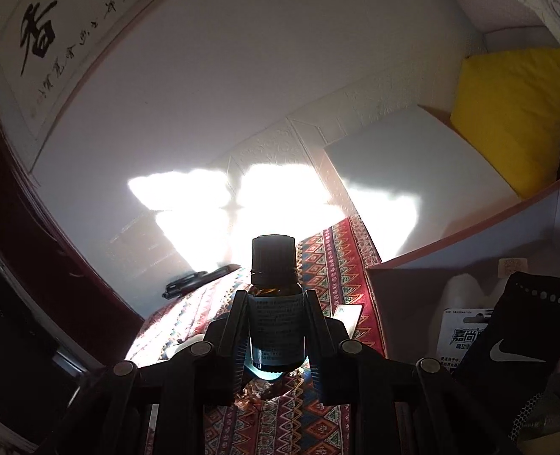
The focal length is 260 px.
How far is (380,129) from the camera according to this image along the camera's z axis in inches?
23.86

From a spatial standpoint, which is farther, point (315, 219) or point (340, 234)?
point (315, 219)

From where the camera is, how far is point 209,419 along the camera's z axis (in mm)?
378

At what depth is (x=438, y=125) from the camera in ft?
1.679

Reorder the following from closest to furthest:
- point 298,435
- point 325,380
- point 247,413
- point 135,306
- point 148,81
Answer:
point 325,380
point 298,435
point 247,413
point 148,81
point 135,306

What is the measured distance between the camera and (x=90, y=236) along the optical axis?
85.2 cm

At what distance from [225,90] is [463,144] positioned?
1.949 ft

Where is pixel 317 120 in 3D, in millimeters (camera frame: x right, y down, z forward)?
(99, -280, 641)

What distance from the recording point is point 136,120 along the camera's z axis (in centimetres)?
64.0

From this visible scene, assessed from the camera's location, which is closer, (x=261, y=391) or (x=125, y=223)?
(x=261, y=391)

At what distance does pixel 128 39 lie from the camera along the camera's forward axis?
1.668 ft

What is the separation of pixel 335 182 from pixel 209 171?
36.4 centimetres

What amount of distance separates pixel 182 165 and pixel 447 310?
28.42 inches

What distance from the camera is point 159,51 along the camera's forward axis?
1.770 feet

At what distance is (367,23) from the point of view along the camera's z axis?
1.601ft

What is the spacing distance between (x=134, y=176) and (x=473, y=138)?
3.090 feet

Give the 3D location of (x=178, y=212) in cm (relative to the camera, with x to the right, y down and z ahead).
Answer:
(-32.4, -5.0, 78.8)

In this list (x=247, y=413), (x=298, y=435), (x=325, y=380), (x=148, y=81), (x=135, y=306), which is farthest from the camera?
(x=135, y=306)

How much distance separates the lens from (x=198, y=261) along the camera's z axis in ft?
2.903

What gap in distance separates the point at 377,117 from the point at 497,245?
0.487m

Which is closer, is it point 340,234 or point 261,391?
point 261,391

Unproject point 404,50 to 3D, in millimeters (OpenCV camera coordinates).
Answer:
(332, -472, 514)

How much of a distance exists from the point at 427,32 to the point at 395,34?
101mm
